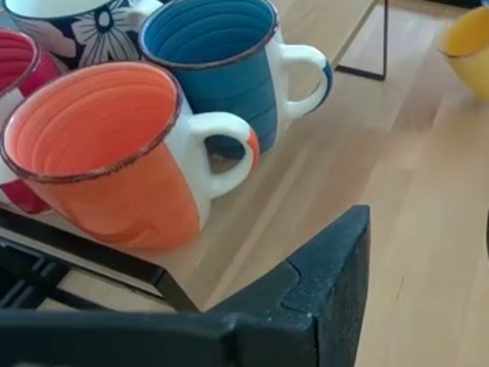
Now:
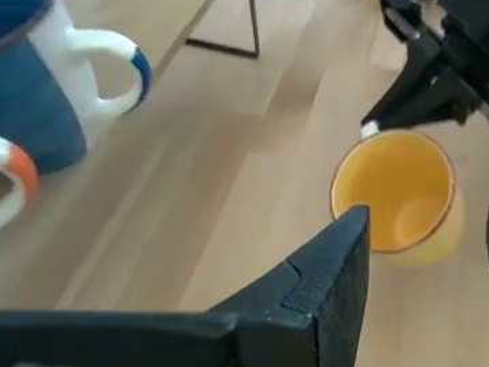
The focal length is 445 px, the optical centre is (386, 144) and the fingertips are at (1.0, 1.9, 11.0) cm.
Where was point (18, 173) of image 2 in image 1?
[252, 147]
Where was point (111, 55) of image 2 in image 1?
[309, 64]
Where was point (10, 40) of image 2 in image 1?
[255, 49]
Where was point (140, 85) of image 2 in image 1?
[324, 89]
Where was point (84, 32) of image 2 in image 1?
[290, 46]
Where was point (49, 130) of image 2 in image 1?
[259, 122]
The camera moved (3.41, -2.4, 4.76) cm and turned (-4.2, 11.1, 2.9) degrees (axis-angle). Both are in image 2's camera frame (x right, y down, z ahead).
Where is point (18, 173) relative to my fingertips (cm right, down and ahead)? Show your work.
Match in image 1: (252, 147)
Lens distortion: small
Without the rotation = (252, 147) rotated by (4.2, -11.1, -2.9) degrees = (150, 123)
Shift in x = 150 - 18 = 132 px
Pixels from centre = 150 - 386 = -236 px
Depth = (focal length · move right - pixels from centre · move ahead) / shift = (445 · 3.41 - (-236) · 4.76) / 132 = (1517.45 - (-1123.36)) / 132 = 2640.81 / 132 = 20.0 cm
Right of the camera ≈ -16.8 cm
Down from the camera ≈ 1.3 cm
Offset = (right, down, depth) - fingertips = (-16.8, 1.3, 20.0) - (1.0, 1.9, 11.0) = (-17.8, -0.6, 9.0) cm
Is that point where the fingertips would close? no
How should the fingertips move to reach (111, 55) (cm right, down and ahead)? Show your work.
Match in image 1: (309, 64)
Lens distortion: small
Without the rotation = (309, 64) rotated by (4.2, -11.1, -2.9) degrees = (209, 31)
Shift in x = 209 - 111 = 98 px
Pixels from centre = 209 - 386 = -177 px
Depth = (focal length · move right - pixels from centre · move ahead) / shift = (445 · 3.41 - (-177) · 4.76) / 98 = (1517.45 - (-842.52)) / 98 = 2359.97 / 98 = 24.1 cm
Right of the camera = (x - centre x) · depth / focal length = (111 - 386) · 24.1 / 445 = -14.9 cm
Down from the camera = (y - centre y) · depth / focal length = (55 - 144) · 24.1 / 445 = -4.8 cm
Offset = (right, down, depth) - fingertips = (-14.9, -4.8, 24.1) - (1.0, 1.9, 11.0) = (-15.9, -6.7, 13.1) cm
Is that point where the fingertips would close? no
